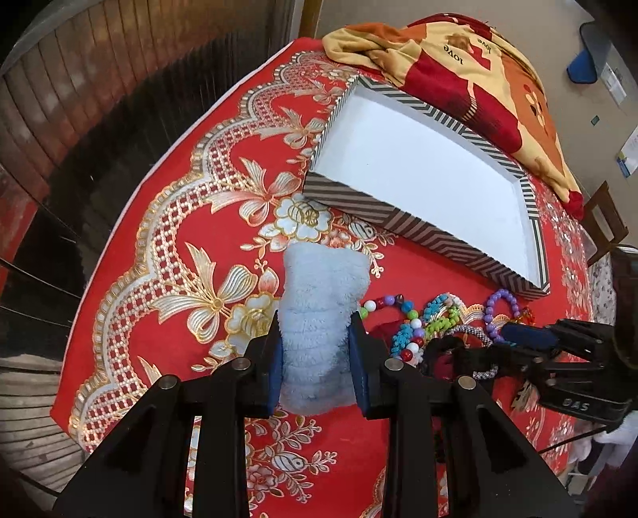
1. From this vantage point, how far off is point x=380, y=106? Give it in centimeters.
30.4 cm
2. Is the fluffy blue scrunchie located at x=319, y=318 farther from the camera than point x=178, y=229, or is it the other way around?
point x=178, y=229
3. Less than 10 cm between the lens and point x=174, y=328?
no
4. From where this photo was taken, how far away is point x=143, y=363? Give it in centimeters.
14.7 cm
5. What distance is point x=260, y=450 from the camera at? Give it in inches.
5.6 in
